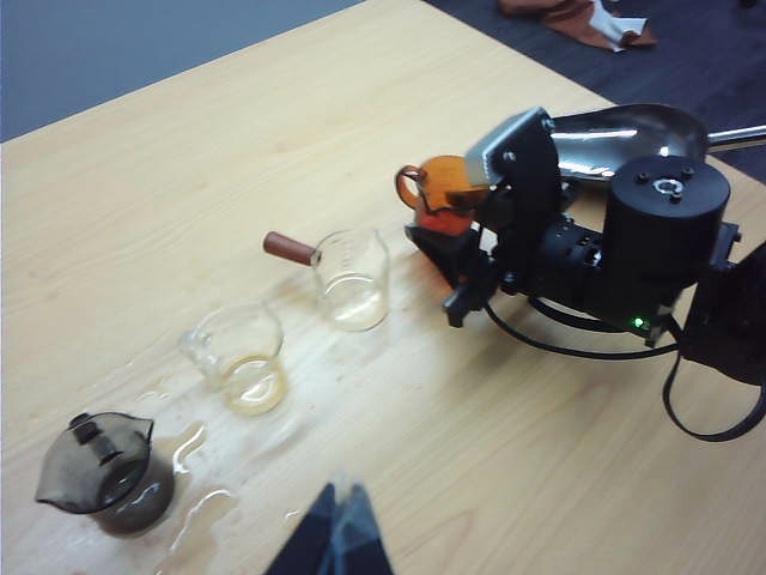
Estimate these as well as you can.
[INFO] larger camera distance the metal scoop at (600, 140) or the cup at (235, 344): the metal scoop
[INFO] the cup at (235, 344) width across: 68 millimetres
